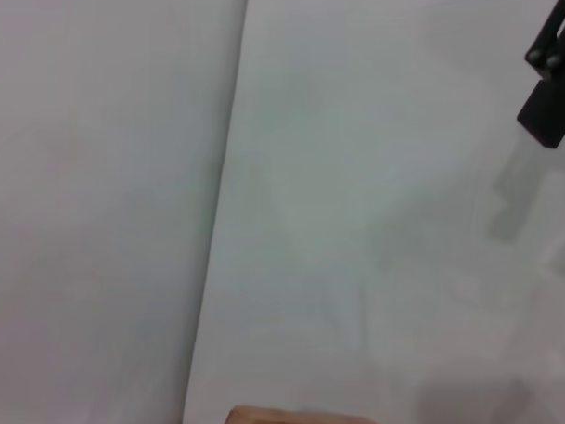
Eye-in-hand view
shallower of point <329, 109> and point <441, 321>: Point <441, 321>.
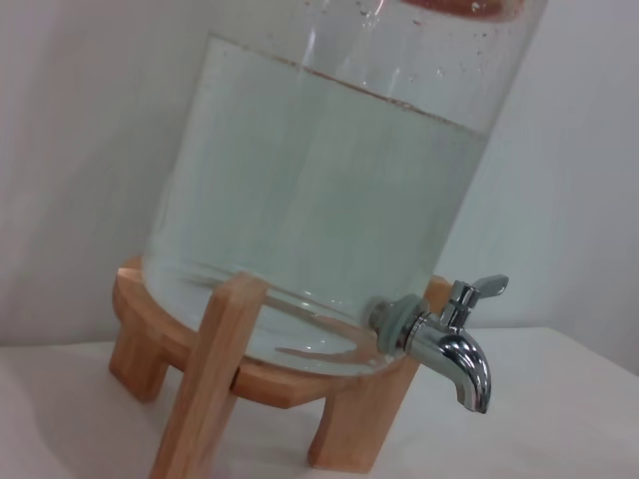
shallower of point <520, 304> and point <417, 247>: Point <417, 247>.
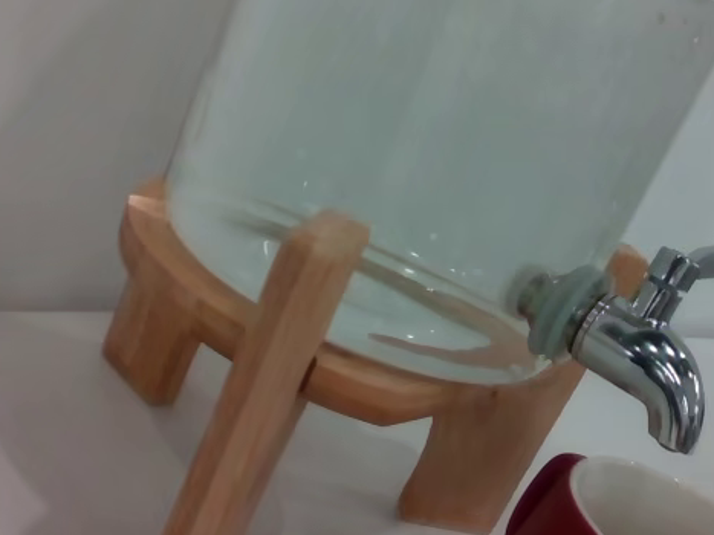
shallower of point <245, 300> and point <55, 363>: Point <245, 300>.
